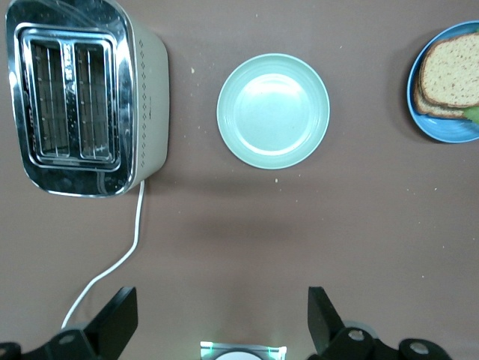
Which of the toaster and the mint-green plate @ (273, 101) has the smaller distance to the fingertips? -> The toaster is closer.
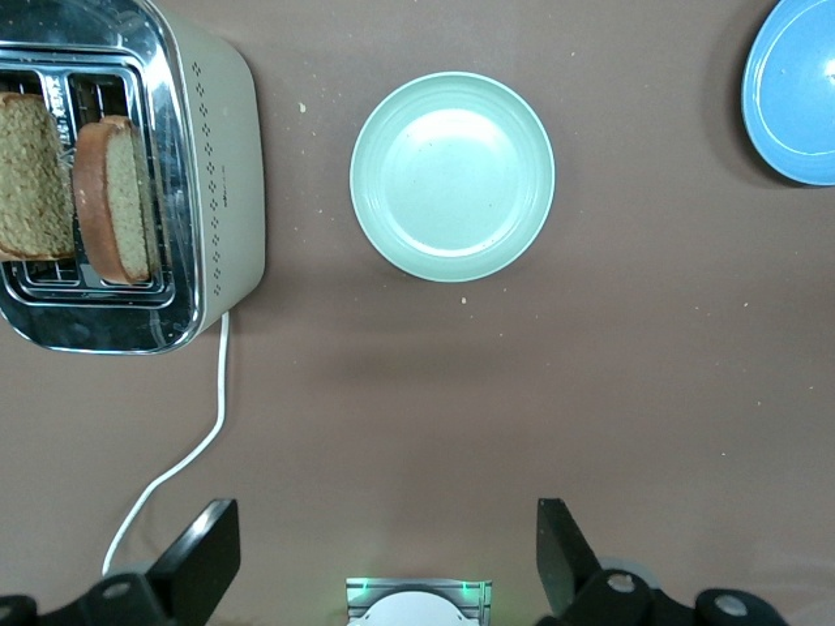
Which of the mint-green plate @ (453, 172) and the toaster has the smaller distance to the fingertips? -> The toaster is closer.
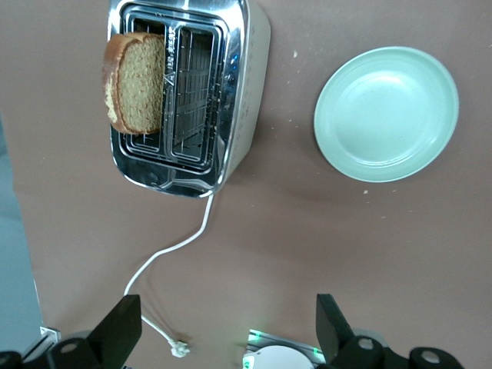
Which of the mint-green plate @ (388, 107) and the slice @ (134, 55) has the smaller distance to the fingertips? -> The slice is closer.
